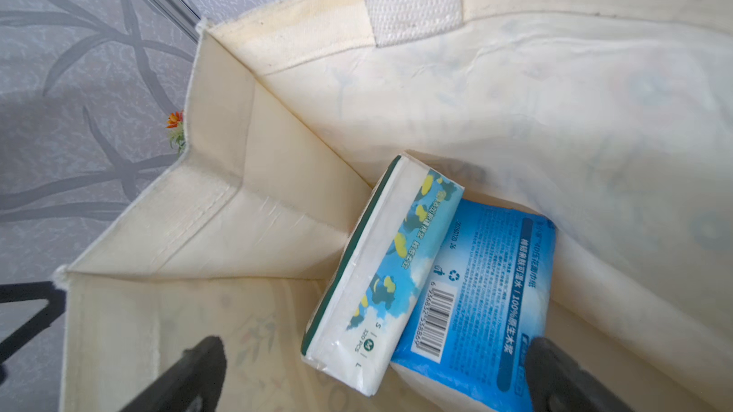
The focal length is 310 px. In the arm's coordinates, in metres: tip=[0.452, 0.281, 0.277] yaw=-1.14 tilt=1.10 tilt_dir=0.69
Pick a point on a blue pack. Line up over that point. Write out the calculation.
Blue pack: at (477, 318)
Where the gripper would land: (460, 369)
Offset right in the picture ≈ 0.014 m
Offset up in the picture ≈ 0.026 m
Picture right, in the arm's axes = (cos(yaw), sin(yaw)) = (cos(-1.14), sin(-1.14)) = (0.418, -0.909)
Picture up, in the arm's axes = (-sin(yaw), cos(yaw)) = (0.909, 0.418)
Move = offset right × picture right + offset up × picture up = 0.014 × (0.418, -0.909) + 0.026 × (0.909, 0.418) = (0.029, -0.002) m
New position = tip + move = (0.452, 0.281) + (0.029, -0.002) = (0.481, 0.279) m
Distance to move = √(0.029² + (-0.002)²) = 0.029 m
Already lined up (within 0.02 m)? 0.029 ≥ 0.02, so no
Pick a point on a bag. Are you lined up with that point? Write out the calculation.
Bag: at (589, 65)
Where the gripper would land: (460, 369)
Offset right in the picture ≈ 0.086 m
Offset up in the picture ≈ 0.086 m
Picture right, in the arm's axes = (cos(yaw), sin(yaw)) = (cos(-1.14), sin(-1.14)) = (0.418, -0.909)
Picture up, in the arm's axes = (-sin(yaw), cos(yaw)) = (0.909, 0.418)
Move = offset right × picture right + offset up × picture up = 0.086 × (0.418, -0.909) + 0.086 × (0.909, 0.418) = (0.114, -0.042) m
New position = tip + move = (0.452, 0.281) + (0.114, -0.042) = (0.566, 0.239) m
Distance to move = √(0.114² + (-0.042)²) = 0.121 m
Lined up (within 0.02 m)? 0.121 ≥ 0.02, so no
